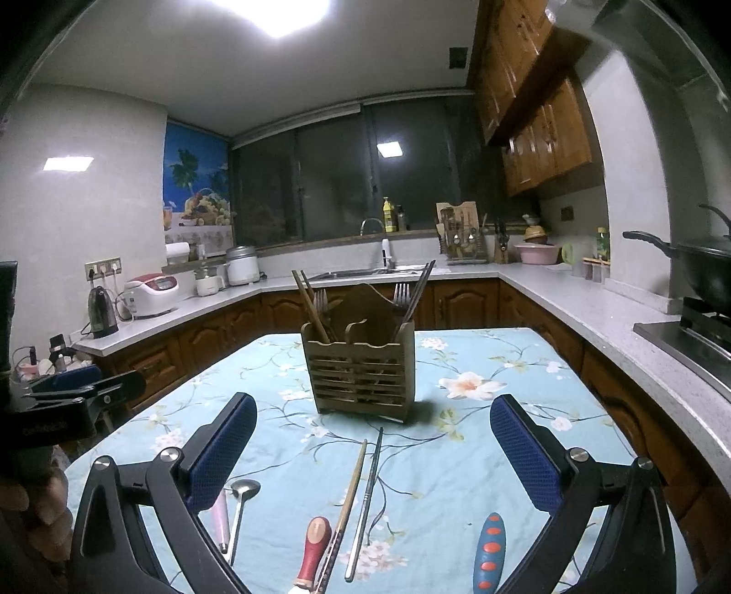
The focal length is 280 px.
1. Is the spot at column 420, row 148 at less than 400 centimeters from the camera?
yep
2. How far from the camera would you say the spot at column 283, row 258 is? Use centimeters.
223.5 centimeters
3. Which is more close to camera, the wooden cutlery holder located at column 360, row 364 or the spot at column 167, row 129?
the wooden cutlery holder located at column 360, row 364
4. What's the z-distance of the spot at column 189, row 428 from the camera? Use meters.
0.361 meters
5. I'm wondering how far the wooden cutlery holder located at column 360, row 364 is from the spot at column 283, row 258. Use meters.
2.062 meters
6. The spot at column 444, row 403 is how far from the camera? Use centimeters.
39.8 centimeters
